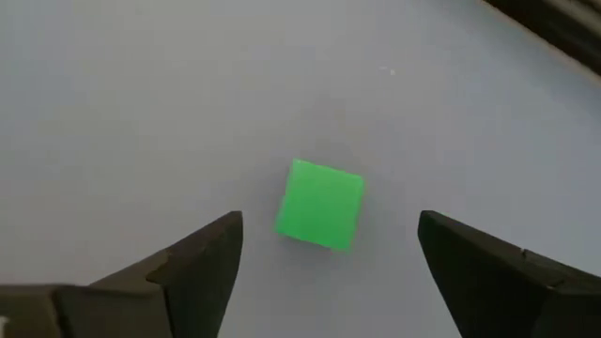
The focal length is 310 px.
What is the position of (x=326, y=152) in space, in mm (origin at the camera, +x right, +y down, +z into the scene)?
(11, -8, 132)

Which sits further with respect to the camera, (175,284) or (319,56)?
(319,56)

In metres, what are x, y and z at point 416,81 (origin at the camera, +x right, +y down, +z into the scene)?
(0.052, -0.040, 0.136)

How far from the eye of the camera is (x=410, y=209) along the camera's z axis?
0.426 ft

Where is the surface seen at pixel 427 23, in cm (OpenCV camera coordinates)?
(5.8, -6.8, 13.9)

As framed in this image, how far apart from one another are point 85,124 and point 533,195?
0.652 feet

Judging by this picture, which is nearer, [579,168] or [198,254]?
[198,254]

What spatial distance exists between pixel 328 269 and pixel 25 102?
0.15 metres

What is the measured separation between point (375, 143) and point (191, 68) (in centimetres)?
8.9

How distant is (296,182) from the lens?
99 mm

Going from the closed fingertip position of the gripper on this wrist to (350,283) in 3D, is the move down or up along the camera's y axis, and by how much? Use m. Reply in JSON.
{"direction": "down", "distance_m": 0.028}

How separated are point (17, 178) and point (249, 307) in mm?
115

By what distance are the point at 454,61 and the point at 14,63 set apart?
19.9cm

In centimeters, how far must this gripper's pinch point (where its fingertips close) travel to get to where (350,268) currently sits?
3.1

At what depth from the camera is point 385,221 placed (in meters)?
0.13

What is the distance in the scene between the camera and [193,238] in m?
0.08

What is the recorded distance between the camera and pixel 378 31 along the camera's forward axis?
0.14 metres

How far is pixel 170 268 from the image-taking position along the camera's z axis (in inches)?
2.49

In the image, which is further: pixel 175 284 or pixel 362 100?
pixel 362 100

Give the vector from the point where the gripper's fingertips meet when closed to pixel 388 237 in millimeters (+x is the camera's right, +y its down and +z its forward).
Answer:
(26, 10, 19)

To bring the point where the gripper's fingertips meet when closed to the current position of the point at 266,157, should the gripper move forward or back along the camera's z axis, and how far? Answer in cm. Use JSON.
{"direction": "forward", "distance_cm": 2.3}

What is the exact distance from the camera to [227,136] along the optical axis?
0.13 m

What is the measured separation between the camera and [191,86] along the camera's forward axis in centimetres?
13.5

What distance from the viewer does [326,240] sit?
9.7 centimetres
